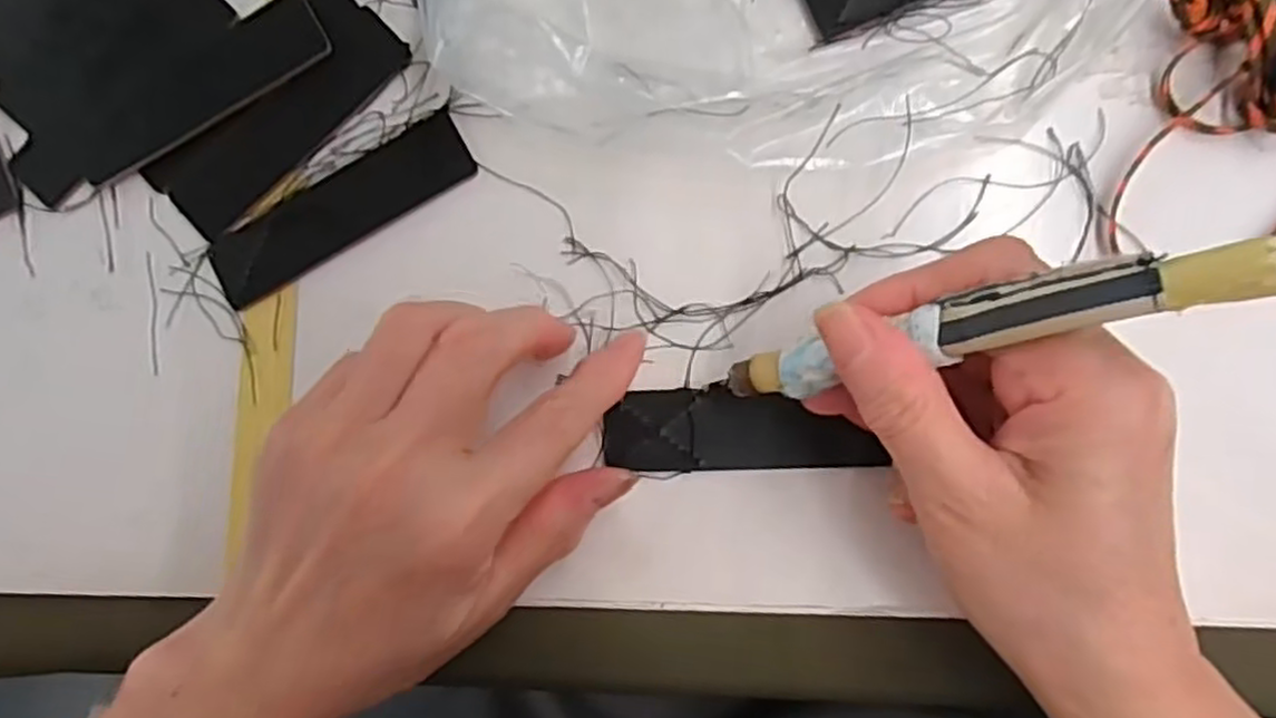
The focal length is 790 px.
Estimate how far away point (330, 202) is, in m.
0.261
